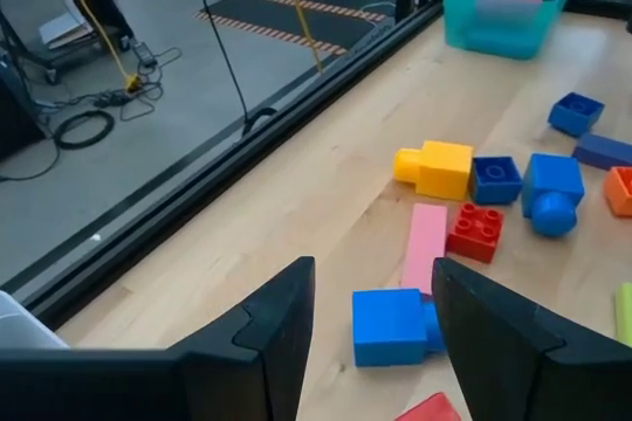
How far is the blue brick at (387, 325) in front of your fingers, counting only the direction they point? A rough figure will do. 7 cm.
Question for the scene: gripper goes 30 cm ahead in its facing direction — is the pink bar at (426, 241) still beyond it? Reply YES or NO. NO
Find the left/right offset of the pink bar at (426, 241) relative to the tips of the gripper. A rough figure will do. That's 5 cm to the right.
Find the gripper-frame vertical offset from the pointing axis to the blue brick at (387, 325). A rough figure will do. It's 7 cm down in the gripper's frame.
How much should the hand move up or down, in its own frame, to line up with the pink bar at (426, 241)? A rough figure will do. You'd move 5 cm down.
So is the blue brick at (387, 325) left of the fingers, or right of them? Should be right.
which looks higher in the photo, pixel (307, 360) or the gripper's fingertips The gripper's fingertips are higher in the photo.
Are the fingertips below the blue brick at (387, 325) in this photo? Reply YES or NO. NO.
